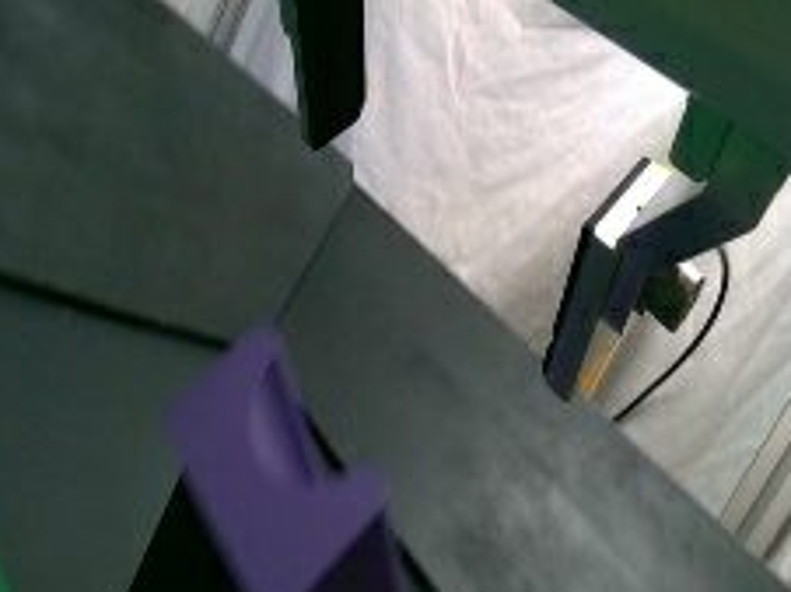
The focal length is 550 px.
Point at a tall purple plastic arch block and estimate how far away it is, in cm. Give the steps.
Pixel: (313, 555)
Edges: (236, 587), (381, 511)
Size in pixels = √((381 − 236)² + (587 − 511)²) = 164 px
Actual size ≈ 3.5 cm
Depth = focal length × actual size / size in pixels = 550 × 3.5 / 164 = 11.7 cm
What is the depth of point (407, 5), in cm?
77.3
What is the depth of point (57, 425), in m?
0.28
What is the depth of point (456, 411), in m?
0.47
